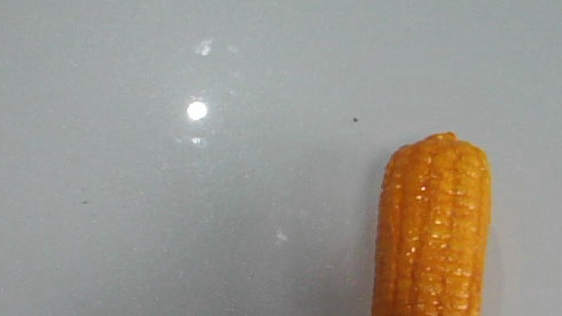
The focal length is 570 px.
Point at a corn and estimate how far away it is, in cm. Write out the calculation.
Position in the image: (435, 196)
Endpoints: (373, 300), (479, 312)
Apparent size = √((479 - 373)² + (312 - 300)²) = 107 px
True size ≈ 4.0 cm
Depth = focal length × true size / apparent size = 570 × 4.0 / 107 = 21.3 cm
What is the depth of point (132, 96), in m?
0.301
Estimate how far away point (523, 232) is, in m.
0.258
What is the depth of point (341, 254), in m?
0.265
